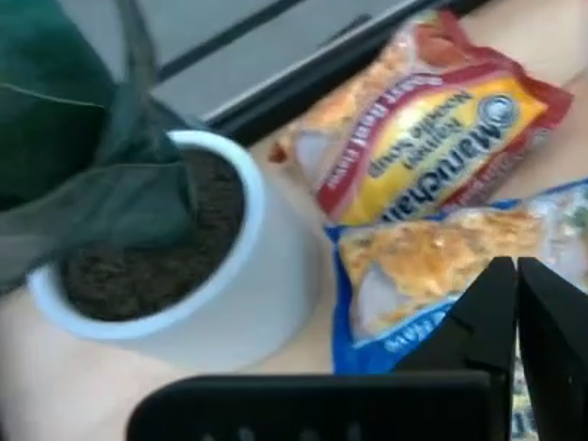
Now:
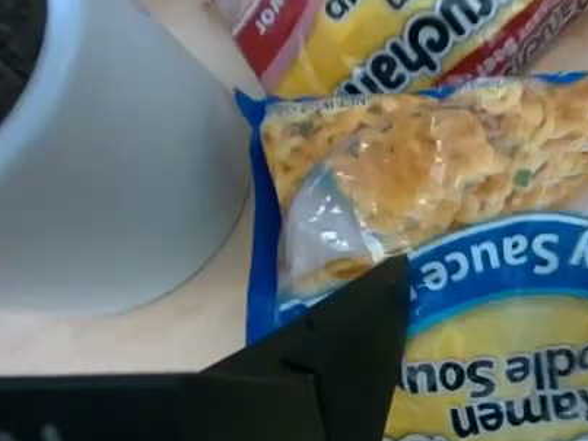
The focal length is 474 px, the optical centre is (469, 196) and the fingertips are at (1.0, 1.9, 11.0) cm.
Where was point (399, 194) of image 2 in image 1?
[420, 277]
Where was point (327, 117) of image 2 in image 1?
[377, 235]
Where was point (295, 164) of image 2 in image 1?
[360, 262]
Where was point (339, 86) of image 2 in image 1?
[377, 215]
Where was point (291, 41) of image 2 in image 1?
[349, 192]
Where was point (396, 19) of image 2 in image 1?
[409, 175]
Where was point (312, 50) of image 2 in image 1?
[362, 196]
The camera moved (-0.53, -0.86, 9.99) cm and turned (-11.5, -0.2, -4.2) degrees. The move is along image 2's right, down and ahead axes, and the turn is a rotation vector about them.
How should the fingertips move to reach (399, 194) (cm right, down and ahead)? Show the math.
Match in image 1: (420, 277)
Lens distortion: small
Without the rotation = (420, 277) rotated by (11.5, 0.2, 4.2) degrees = (420, 177)
Parallax in x = 420 - 399 = 21 px
Pixels from centre = 420 - 469 = -49 px
Depth = (focal length · move right - pixels from centre · move ahead) / parallax = (474 · (-0.53) - (-49) · 9.99) / 21 = (-251.22 - (-489.51)) / 21 = 238.29 / 21 = 11.3 cm
Right of the camera = (x - centre x) · depth / focal length = (399 - 469) · 11.3 / 474 = -1.7 cm
Down from the camera = (y - centre y) · depth / focal length = (194 - 196) · 11.3 / 474 = 0.0 cm
From the fingertips = (right, down, depth) - fingertips = (-1.7, 0.0, 11.3) - (1.0, 1.9, 11.0) = (-2.7, -1.9, 0.3) cm
If I closed now, would that point be between the fingertips? maybe
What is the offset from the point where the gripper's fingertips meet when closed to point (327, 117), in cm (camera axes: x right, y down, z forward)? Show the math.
Match in image 1: (377, 235)
Lens distortion: small
Without the rotation = (377, 235) rotated by (11.5, 0.2, 4.2) degrees = (379, 133)
Parallax in x = 379 - 327 = 52 px
Pixels from centre = 379 - 469 = -90 px
Depth = (focal length · move right - pixels from centre · move ahead) / parallax = (474 · (-0.53) - (-90) · 9.99) / 52 = (-251.22 - (-899.1)) / 52 = 647.88 / 52 = 12.5 cm
Right of the camera = (x - centre x) · depth / focal length = (327 - 469) · 12.5 / 474 = -3.7 cm
Down from the camera = (y - centre y) · depth / focal length = (117 - 196) · 12.5 / 474 = -2.1 cm
From the fingertips = (right, down, depth) - fingertips = (-3.7, -2.1, 12.5) - (1.0, 1.9, 11.0) = (-4.7, -4.0, 1.5) cm
If I closed now, would that point be between the fingertips? no
